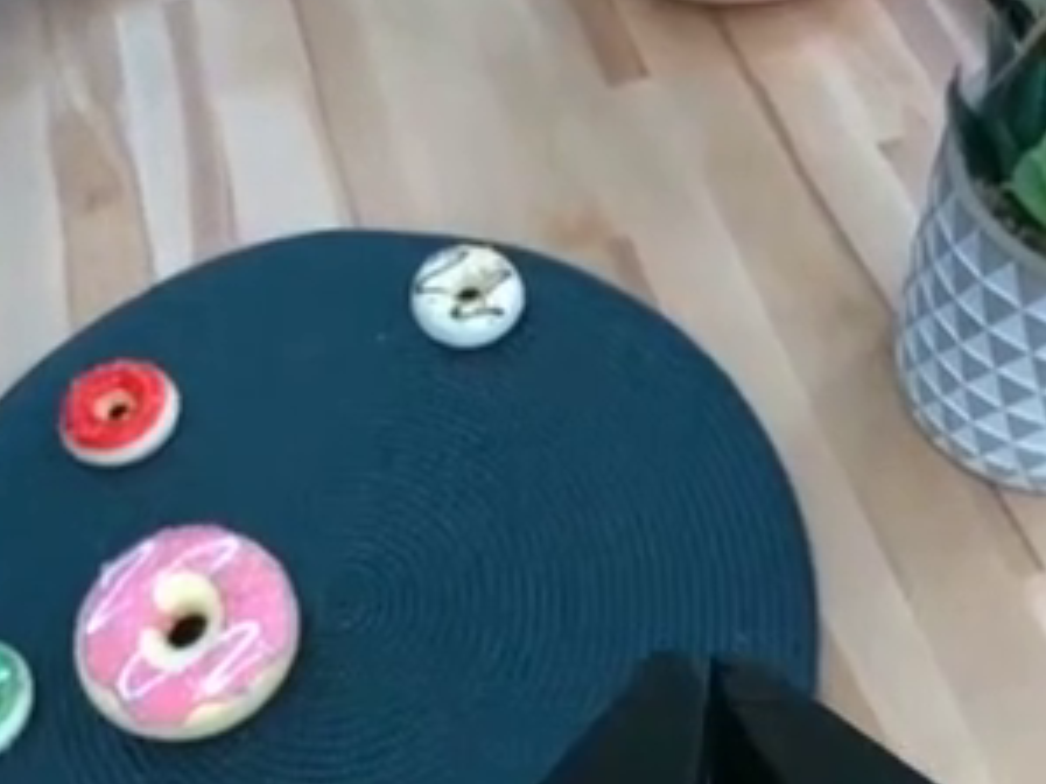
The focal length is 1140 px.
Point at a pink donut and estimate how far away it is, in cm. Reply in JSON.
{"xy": [187, 624], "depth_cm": 43.9}
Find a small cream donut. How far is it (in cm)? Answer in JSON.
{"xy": [467, 292], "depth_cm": 50.0}
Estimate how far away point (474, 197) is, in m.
0.55
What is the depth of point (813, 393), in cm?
49.0
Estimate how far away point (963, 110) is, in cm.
37.9
